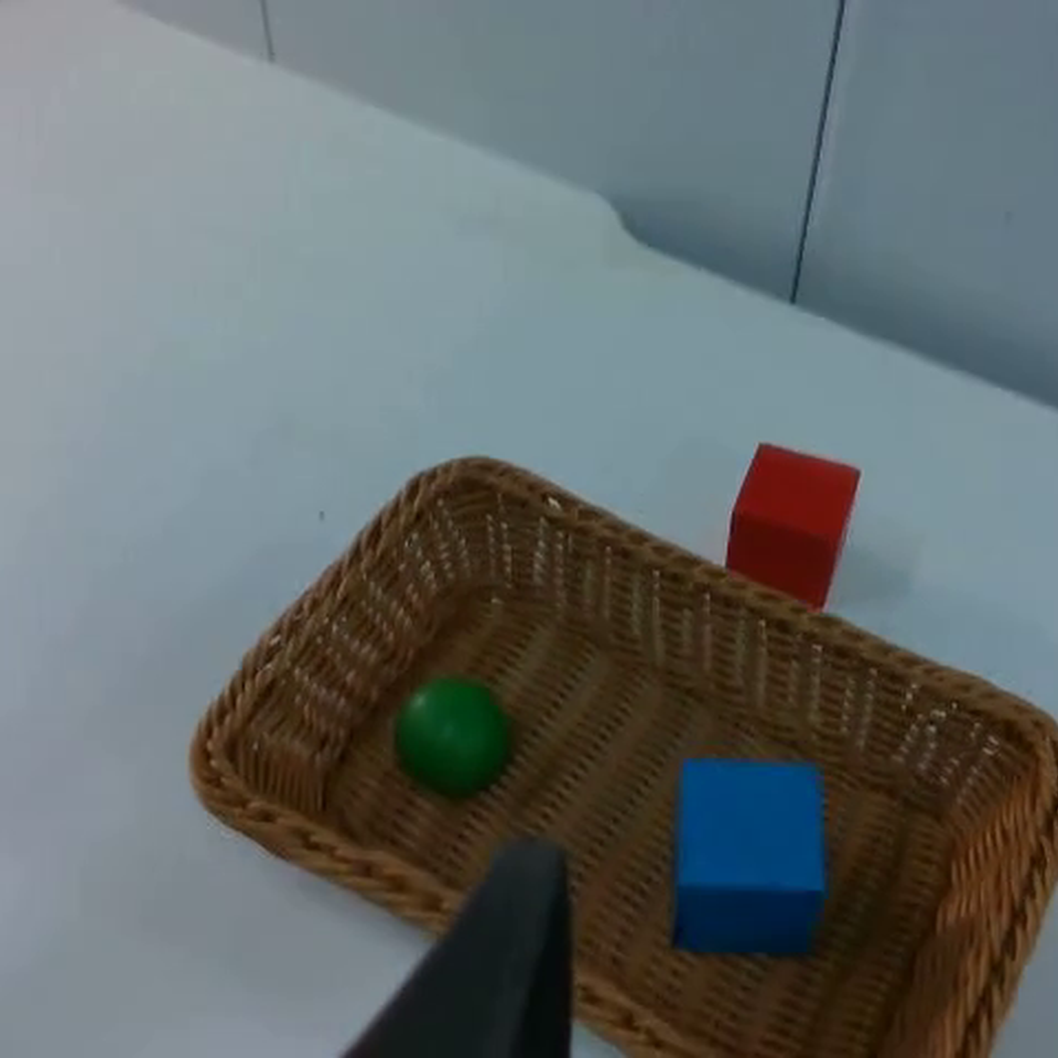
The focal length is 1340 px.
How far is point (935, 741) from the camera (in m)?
0.529
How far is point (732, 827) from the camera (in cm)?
47.0
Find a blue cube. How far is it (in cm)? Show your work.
Position in the image: (750, 847)
Edge pixels: (750, 761), (750, 953)
Apparent span = 953 - 761 = 192 px
Actual span: about 7.0 cm
Depth = focal length * actual span / apparent span = 1340 * 7.0 / 192 = 48.9 cm
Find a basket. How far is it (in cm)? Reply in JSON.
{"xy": [633, 660], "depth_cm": 58.5}
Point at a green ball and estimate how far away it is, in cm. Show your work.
Position in the image: (450, 726)
Edge pixels: (405, 703), (502, 768)
Apparent span = sqrt((502 - 405)^2 + (768 - 703)^2) = 117 px
Actual span: about 4.6 cm
Depth = focal length * actual span / apparent span = 1340 * 4.6 / 117 = 52.7 cm
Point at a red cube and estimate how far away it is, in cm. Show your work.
Position in the image: (794, 497)
Edge pixels: (734, 507), (844, 540)
Apparent span = sqrt((844 - 734)^2 + (540 - 507)^2) = 115 px
Actual span: about 5.0 cm
Depth = focal length * actual span / apparent span = 1340 * 5.0 / 115 = 58.3 cm
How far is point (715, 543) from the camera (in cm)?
64.3
